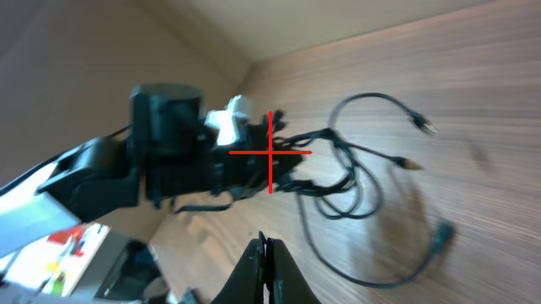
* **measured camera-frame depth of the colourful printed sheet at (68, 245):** 183.7 centimeters
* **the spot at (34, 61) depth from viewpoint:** 75.5 centimeters
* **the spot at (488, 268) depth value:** 29.8 centimeters
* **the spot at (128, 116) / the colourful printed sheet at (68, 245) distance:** 149.7 centimeters
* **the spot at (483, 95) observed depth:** 39.4 centimeters
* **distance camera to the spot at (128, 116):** 89.4 centimeters
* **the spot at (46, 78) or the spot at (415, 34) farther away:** the spot at (46, 78)
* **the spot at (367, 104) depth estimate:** 55.0 centimeters
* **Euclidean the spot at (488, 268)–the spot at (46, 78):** 105.0 centimeters
